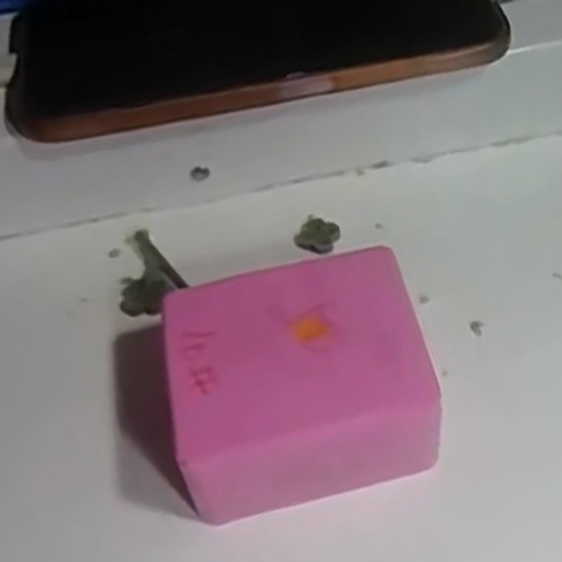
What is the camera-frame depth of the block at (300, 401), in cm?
25.4
